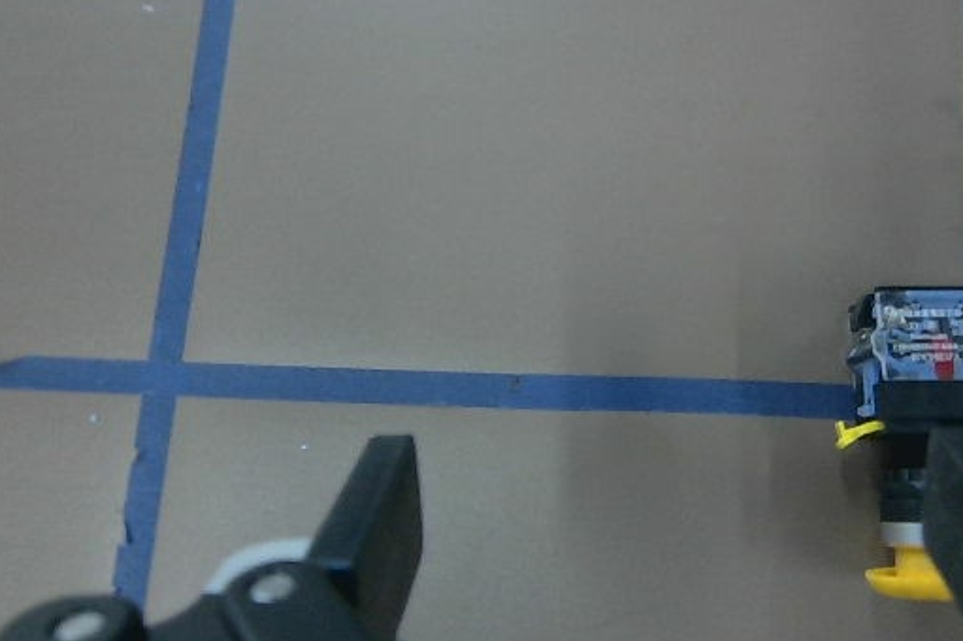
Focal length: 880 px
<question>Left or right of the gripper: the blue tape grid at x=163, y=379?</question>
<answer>left</answer>
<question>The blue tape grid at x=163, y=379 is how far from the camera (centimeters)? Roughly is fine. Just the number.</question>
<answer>25</answer>
